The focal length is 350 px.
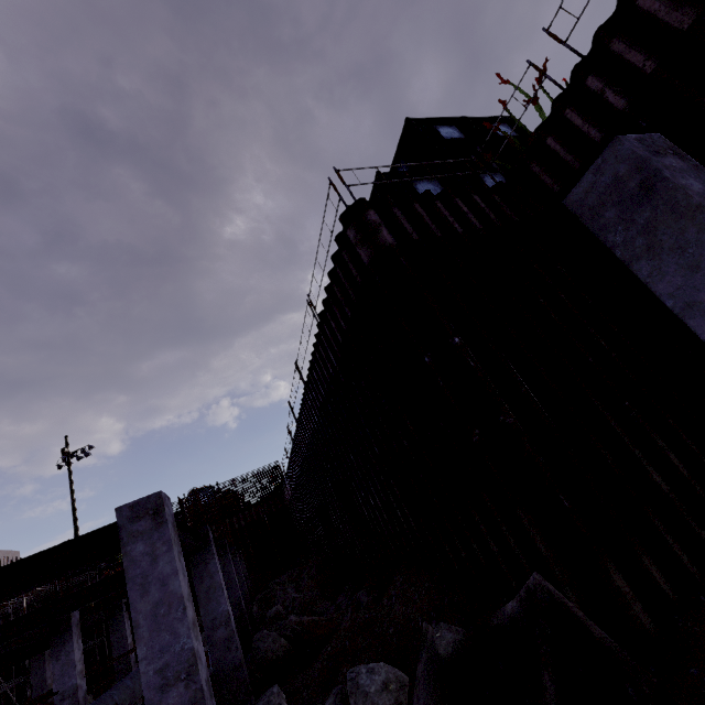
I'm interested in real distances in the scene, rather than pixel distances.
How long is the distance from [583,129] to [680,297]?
5191 mm

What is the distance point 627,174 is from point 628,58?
455cm

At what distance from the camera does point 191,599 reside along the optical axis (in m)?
5.04

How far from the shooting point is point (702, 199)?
247 centimetres

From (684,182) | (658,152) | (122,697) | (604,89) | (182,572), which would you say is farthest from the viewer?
(122,697)

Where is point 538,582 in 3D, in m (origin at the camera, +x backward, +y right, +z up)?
(-2.62, 1.38, -1.70)

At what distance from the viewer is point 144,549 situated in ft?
15.9

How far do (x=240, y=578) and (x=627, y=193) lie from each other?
800 inches

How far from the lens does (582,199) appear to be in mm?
3109

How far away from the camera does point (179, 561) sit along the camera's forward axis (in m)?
5.02

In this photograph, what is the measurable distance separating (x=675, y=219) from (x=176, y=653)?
6790 millimetres

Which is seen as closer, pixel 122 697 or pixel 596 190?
pixel 596 190

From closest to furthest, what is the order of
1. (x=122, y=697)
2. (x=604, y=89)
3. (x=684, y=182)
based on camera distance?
(x=684, y=182), (x=604, y=89), (x=122, y=697)

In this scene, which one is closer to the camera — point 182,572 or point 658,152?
point 658,152

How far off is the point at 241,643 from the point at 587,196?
617 inches

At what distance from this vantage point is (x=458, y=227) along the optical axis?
6.59m

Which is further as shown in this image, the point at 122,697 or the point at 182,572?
the point at 122,697

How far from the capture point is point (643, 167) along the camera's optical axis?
2666 mm

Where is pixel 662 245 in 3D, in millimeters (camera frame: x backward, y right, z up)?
(-2691, 2368, 820)

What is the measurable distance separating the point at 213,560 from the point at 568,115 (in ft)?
40.9

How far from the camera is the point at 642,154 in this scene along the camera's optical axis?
2674 millimetres

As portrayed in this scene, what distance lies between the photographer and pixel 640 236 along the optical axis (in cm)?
280

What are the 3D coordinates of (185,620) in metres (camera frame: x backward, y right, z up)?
(-4.55, -2.15, -3.46)
